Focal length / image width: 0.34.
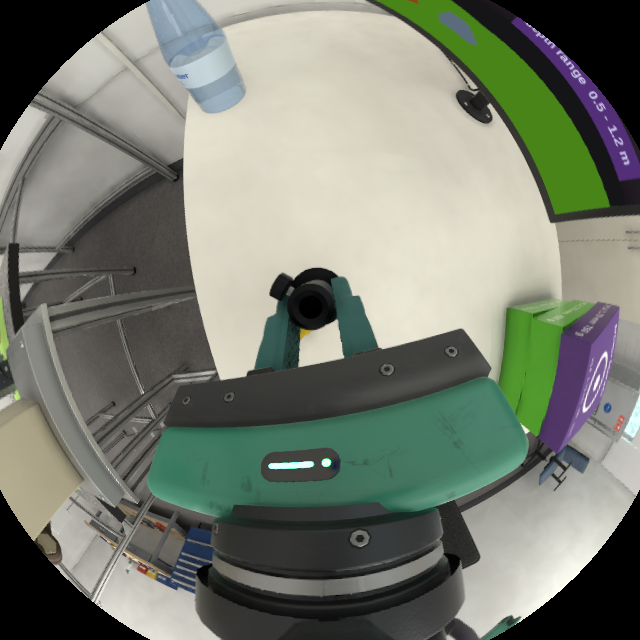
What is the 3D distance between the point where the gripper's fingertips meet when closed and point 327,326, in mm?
159

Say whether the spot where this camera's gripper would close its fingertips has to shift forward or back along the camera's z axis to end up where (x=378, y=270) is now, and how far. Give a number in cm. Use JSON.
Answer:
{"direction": "forward", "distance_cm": 14.3}

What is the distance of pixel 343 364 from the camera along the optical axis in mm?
65

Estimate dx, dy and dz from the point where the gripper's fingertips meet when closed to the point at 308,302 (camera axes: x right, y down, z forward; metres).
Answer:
(-0.005, 0.005, 0.002)

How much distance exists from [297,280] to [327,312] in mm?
55

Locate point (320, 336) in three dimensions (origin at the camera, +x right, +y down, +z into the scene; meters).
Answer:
(0.001, 0.024, 0.311)

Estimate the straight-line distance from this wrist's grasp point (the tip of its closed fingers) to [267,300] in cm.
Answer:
16.4

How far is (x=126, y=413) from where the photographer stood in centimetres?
57.2

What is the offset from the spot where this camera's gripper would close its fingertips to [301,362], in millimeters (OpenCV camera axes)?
(-24, 80, 166)

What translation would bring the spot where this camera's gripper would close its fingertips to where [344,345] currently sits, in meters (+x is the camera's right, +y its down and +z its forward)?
(0.013, 0.028, -0.061)

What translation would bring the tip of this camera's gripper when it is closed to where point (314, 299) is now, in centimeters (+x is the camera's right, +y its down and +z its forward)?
(-0.1, 0.2, 0.5)

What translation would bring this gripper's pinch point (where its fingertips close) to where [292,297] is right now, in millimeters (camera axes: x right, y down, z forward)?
(-11, 5, -38)

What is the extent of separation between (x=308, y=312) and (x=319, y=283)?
0.063 ft

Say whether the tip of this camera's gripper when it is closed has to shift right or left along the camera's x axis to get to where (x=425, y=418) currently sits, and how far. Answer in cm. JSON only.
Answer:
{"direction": "right", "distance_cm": 2.7}

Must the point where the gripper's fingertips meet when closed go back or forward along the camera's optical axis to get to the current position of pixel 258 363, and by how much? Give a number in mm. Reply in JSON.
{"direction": "back", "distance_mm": 58}

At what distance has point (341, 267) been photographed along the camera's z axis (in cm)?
29.3

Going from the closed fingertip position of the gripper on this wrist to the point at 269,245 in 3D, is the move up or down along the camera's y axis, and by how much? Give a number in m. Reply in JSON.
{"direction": "up", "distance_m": 0.086}

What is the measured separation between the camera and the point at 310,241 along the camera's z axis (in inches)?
11.24

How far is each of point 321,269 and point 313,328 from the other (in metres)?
0.056

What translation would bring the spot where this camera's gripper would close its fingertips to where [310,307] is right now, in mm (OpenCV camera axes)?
(-3, 9, -4)
